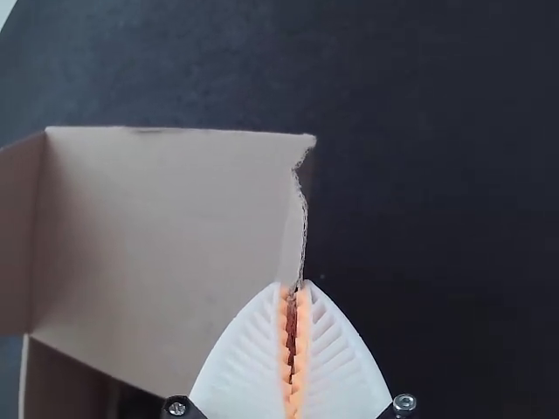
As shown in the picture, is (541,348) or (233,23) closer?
(541,348)

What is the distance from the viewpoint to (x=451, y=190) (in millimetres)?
273

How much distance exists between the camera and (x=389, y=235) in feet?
0.92

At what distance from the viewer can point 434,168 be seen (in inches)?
11.00

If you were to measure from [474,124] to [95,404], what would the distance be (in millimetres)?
323

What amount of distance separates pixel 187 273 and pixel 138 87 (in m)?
0.23

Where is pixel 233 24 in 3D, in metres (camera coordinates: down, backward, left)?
(-0.159, -0.359, 0.042)

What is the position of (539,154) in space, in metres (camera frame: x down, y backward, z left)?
(-0.041, -0.258, -0.158)

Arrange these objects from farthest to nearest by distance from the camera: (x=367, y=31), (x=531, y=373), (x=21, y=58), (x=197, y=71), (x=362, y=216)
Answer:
(x=21, y=58) → (x=197, y=71) → (x=367, y=31) → (x=362, y=216) → (x=531, y=373)

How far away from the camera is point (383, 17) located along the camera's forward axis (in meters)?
0.32

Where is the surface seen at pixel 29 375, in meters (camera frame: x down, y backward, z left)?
(0.096, -0.239, 0.157)

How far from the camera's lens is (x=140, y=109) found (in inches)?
14.46

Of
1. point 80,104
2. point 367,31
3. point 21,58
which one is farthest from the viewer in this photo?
point 21,58

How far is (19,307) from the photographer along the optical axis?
23.1 centimetres

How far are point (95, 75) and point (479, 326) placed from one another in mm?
380

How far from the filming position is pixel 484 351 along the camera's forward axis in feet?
0.80

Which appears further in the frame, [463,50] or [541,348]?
[463,50]

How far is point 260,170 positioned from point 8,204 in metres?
0.14

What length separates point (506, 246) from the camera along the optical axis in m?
0.25

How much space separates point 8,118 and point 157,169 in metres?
0.35

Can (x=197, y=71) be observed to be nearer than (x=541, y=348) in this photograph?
No

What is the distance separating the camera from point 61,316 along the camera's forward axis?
227 mm

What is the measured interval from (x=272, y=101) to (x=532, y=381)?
9.94 inches
